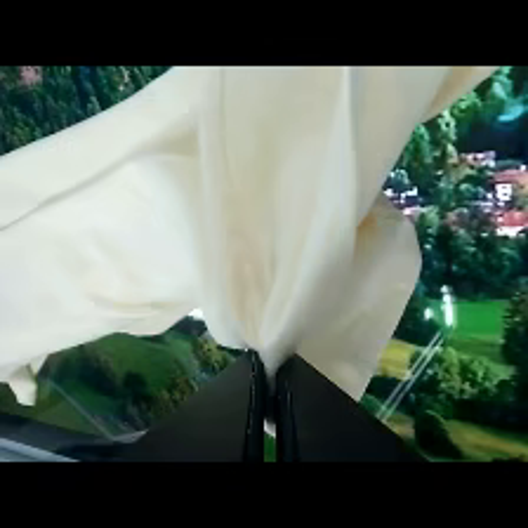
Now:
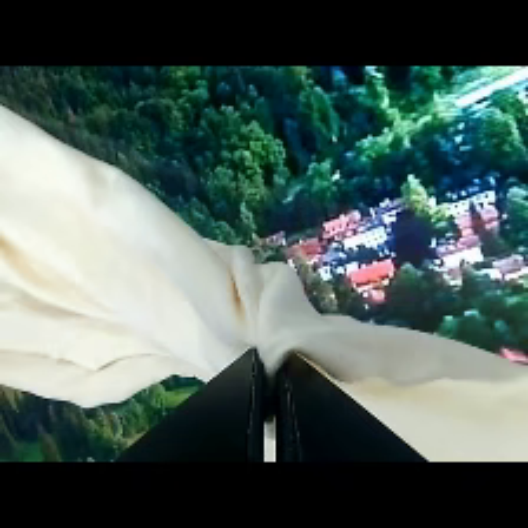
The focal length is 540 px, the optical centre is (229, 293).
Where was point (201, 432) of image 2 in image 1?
on the gripper
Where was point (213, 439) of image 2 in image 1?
on the gripper
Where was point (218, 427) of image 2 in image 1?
on the gripper
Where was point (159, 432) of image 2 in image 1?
on the gripper
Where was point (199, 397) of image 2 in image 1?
on the gripper
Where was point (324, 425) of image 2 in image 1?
on the gripper
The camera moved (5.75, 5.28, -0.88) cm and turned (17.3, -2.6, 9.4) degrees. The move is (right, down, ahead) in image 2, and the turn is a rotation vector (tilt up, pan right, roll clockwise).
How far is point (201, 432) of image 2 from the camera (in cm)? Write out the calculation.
Match in image 1: it moves with the camera, so can't triangulate
Estimated depth ≈ 11.3 cm
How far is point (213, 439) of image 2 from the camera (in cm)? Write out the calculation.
Match in image 1: it moves with the camera, so can't triangulate
Estimated depth ≈ 11.0 cm
